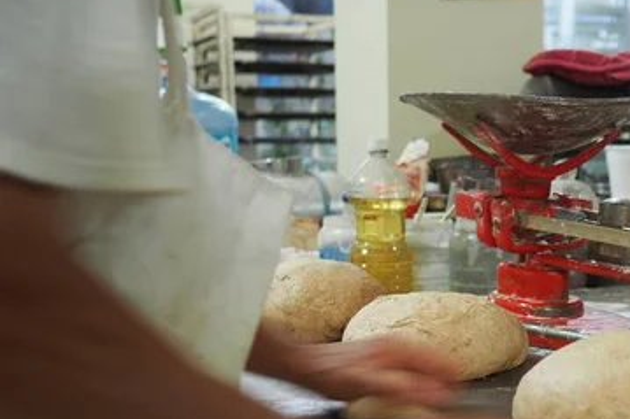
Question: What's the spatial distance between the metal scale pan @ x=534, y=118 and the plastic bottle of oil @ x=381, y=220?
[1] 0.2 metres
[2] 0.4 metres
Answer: 2

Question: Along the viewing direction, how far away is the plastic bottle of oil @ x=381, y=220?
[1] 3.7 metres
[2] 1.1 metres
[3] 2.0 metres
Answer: 3

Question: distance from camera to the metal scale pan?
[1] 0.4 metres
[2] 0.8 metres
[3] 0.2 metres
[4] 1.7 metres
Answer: 4

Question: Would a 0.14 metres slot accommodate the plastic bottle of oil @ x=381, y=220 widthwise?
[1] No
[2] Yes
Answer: 2

